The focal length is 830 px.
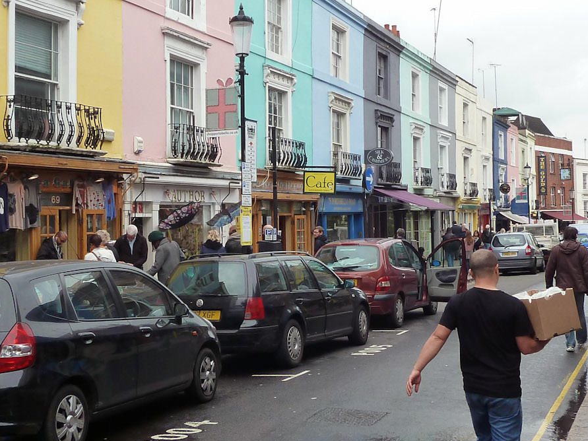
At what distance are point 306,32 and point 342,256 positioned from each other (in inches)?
456

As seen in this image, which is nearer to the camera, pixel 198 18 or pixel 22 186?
pixel 22 186

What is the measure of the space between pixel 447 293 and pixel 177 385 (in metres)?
10.2

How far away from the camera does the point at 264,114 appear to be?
865 inches

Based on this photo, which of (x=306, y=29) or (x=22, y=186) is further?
(x=306, y=29)

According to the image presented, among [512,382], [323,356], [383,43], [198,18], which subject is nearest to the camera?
[512,382]

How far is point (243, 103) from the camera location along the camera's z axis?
14.7m

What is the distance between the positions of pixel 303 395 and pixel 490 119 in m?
40.9

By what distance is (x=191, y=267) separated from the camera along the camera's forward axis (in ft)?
35.9

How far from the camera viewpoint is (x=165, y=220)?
643 inches

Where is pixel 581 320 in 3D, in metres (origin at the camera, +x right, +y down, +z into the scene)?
(4.09, 1.42, 11.87)

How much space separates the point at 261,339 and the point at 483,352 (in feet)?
18.4

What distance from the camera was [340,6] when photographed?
27.0 m

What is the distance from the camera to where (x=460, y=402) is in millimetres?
8660

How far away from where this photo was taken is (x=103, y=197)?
1545cm

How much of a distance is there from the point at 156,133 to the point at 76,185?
295 cm

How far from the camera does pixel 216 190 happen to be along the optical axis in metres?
19.6

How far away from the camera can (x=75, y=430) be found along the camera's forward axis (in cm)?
684

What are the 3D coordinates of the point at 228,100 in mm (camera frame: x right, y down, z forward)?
(-1333, -2445, 16856)

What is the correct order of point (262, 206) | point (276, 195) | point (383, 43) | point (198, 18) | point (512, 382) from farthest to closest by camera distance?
point (383, 43), point (262, 206), point (198, 18), point (276, 195), point (512, 382)

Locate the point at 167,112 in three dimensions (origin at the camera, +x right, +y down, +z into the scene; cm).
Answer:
(-268, -230, 1762)

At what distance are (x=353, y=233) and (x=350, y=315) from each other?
53.6 feet
